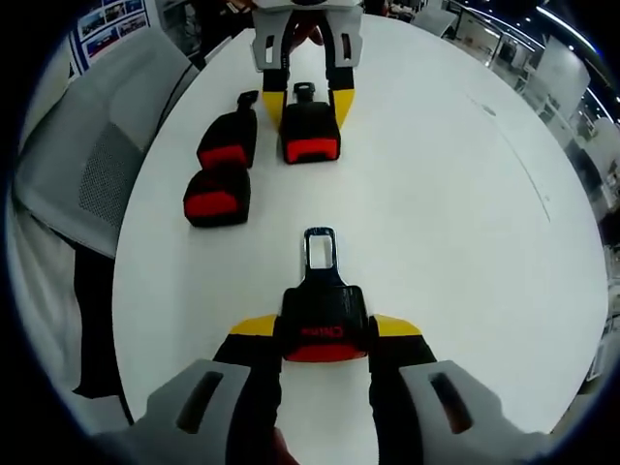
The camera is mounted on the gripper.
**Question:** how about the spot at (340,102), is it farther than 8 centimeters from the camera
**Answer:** yep

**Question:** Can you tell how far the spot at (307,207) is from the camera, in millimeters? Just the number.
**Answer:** 164

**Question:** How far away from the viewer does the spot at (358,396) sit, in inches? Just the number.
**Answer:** 4.1

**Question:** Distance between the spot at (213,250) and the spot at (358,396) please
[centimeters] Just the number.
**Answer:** 15.3

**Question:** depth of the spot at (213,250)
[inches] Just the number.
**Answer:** 5.8

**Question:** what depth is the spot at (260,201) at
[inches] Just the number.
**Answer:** 6.5

